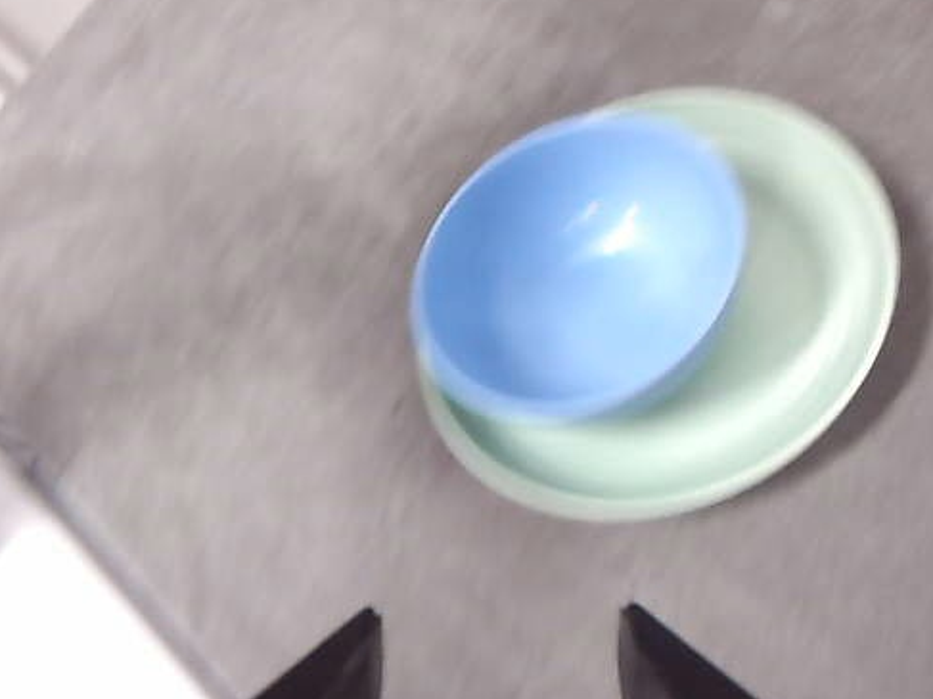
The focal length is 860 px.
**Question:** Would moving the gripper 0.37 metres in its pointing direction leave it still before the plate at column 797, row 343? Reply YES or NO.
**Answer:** NO

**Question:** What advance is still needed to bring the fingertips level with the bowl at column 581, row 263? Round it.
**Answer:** Close to 29 centimetres.

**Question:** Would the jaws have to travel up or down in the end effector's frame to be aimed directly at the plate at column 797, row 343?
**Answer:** Move down.

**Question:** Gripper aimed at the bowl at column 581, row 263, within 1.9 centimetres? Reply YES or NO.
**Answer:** NO

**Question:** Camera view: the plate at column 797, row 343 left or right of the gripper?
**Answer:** Easy: right.

